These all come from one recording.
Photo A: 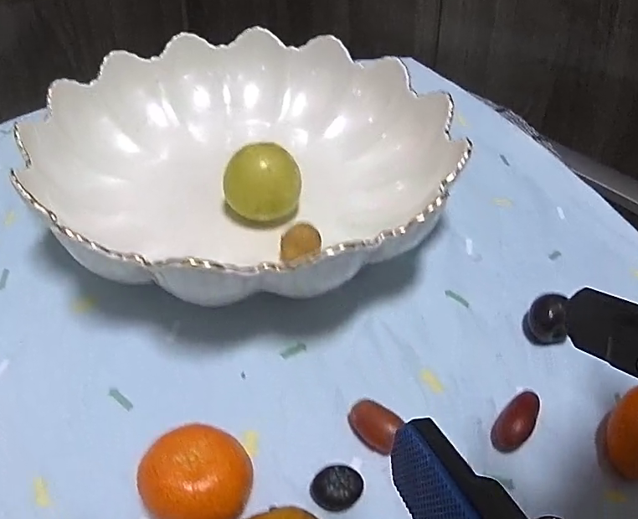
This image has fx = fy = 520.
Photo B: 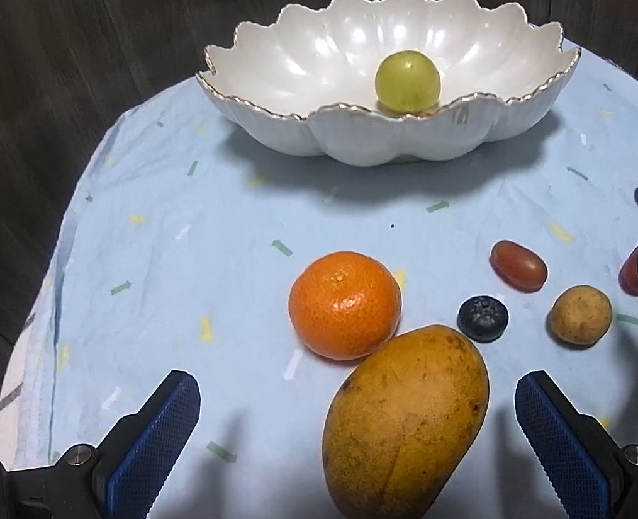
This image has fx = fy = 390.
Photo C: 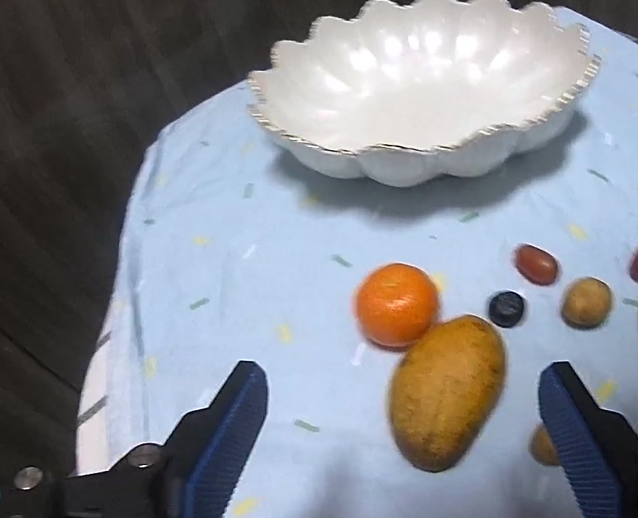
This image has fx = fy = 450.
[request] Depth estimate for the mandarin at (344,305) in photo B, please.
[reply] About 0.142 m
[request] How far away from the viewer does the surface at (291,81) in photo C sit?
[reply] About 0.387 m
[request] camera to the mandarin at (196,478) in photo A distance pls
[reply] About 0.172 m
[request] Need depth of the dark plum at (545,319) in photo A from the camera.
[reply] About 0.262 m
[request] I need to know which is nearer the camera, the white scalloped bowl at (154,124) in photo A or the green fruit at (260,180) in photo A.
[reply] The green fruit
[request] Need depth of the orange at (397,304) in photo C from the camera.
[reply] About 0.218 m
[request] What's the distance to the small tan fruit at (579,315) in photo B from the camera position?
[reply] About 0.129 m
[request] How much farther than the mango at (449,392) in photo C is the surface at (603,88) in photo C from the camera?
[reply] About 0.148 m
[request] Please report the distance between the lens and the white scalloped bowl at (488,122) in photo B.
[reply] About 0.173 m
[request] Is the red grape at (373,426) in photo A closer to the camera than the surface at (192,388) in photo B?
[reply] No
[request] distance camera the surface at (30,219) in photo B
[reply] About 0.426 m
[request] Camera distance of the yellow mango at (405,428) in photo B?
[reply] About 0.105 m
